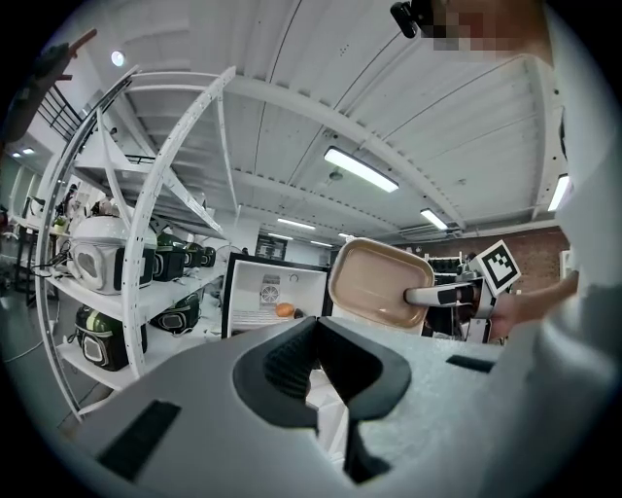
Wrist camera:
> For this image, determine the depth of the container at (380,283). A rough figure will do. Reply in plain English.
Somewhere near 22 centimetres.
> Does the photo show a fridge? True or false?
false
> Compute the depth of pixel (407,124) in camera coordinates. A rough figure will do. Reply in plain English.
I'd estimate 118 centimetres.
